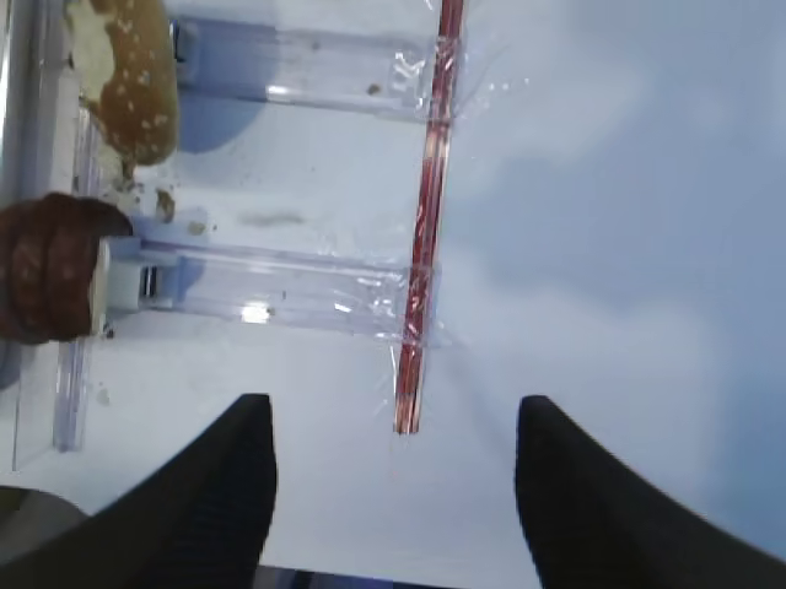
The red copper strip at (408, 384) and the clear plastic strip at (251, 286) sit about 9.0 cm from each other.
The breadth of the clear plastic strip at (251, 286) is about 3.5 cm.
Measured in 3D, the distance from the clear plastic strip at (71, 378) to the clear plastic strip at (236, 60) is 17.5 cm.
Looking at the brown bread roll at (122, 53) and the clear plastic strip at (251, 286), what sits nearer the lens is the brown bread roll.
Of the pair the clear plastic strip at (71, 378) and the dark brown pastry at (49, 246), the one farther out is the clear plastic strip.
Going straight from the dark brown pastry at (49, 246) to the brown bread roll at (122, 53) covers 8.2 cm.
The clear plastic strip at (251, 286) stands 1.5 cm high.
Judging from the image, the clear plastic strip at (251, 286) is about 11.5 cm long.
